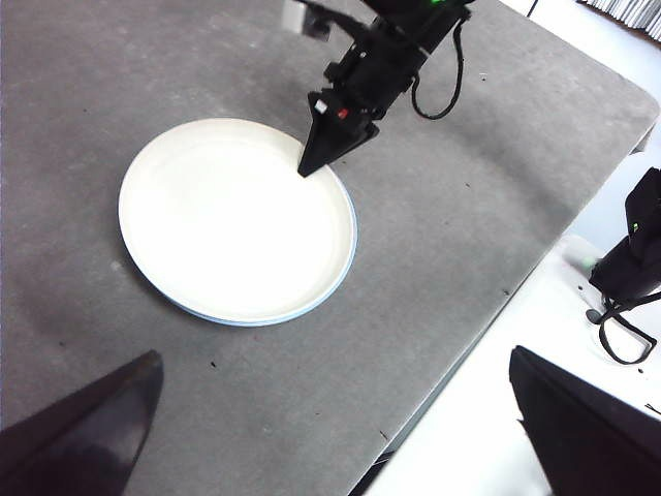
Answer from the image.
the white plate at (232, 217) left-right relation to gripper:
left
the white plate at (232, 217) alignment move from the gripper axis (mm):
left: 107 and down: 64
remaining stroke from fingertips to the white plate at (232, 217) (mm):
346
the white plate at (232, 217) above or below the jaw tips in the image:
above
